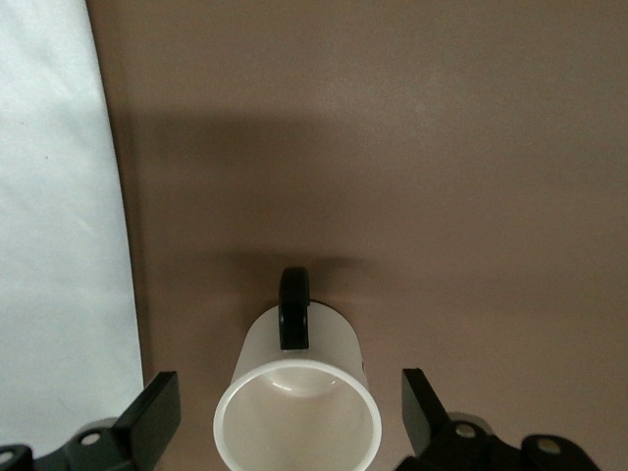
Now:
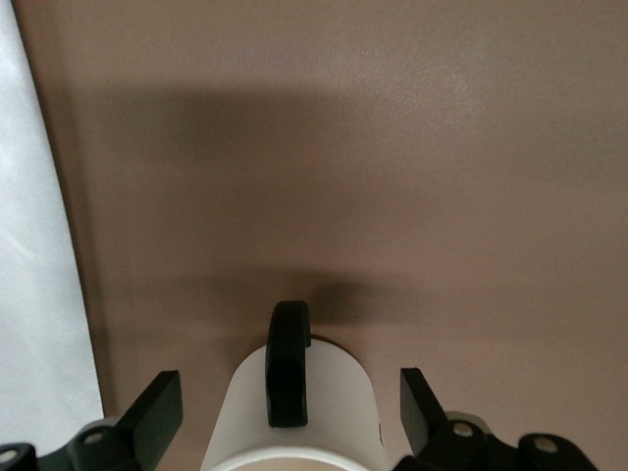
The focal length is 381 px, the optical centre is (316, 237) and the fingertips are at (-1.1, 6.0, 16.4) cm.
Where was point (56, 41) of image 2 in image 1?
[124, 75]
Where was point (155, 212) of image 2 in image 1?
[190, 202]
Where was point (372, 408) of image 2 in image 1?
[358, 350]
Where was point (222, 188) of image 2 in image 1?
[241, 186]
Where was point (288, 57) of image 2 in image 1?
[293, 86]
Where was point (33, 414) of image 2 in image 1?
[87, 365]
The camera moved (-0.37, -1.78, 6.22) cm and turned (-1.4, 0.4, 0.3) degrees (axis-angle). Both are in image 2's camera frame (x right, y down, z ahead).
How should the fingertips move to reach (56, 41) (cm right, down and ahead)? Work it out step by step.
In image 1: (124, 75)
Lens distortion: small
Corrected for the turn = (124, 75) rotated by (1.4, -0.4, -0.3) degrees = (118, 64)
Disparity in x = 118 - 56 = 62 px
Pixels from centre = 118 - 316 = -198 px
Depth = (focal length * move right - pixels from centre * move ahead) / disparity = (381 * (-0.37) - (-198) * 6.22) / 62 = (-140.97 - (-1231.56)) / 62 = 1090.59 / 62 = 17.6 cm
Right of the camera ~ -12.2 cm
Down from the camera ~ -9.1 cm
Offset = (right, down, depth) - fingertips = (-12.2, -9.1, 17.6) - (-1.1, 6.0, 16.4) = (-11.1, -15.1, 1.2) cm
Would the fingertips close on that exact spot? no
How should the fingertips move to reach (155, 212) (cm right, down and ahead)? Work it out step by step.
In image 1: (190, 202)
Lens distortion: small
Corrected for the turn = (190, 202) rotated by (1.4, -0.4, -0.3) degrees = (187, 193)
Disparity in x = 187 - 155 = 32 px
Pixels from centre = 187 - 316 = -129 px
Depth = (focal length * move right - pixels from centre * move ahead) / disparity = (381 * (-0.37) - (-129) * 6.22) / 32 = (-140.97 - (-802.38)) / 32 = 661.41 / 32 = 20.7 cm
Right of the camera = (x - centre x) * depth / focal length = (155 - 316) * 20.7 / 381 = -8.7 cm
Down from the camera = (y - centre y) * depth / focal length = (212 - 237) * 20.7 / 381 = -1.4 cm
Offset = (right, down, depth) - fingertips = (-8.7, -1.4, 20.7) - (-1.1, 6.0, 16.4) = (-7.6, -7.4, 4.3) cm
Would the fingertips close on that exact spot? no
